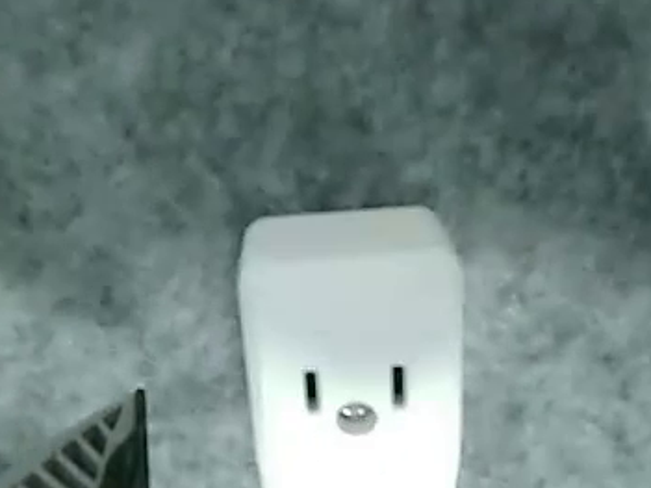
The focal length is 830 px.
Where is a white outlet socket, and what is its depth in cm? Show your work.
Pixel: (351, 372)
Edge pixels: (249, 398), (460, 382)
Size in the image = √((460 - 249)² + (398 - 382)²) = 212 px
Physical size ≈ 3.0 cm
Depth = focal length · physical size / size in the image = 830 · 3.0 / 212 = 11.7 cm
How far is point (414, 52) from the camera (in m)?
0.125
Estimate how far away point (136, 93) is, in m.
0.129
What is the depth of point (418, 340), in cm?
11.7
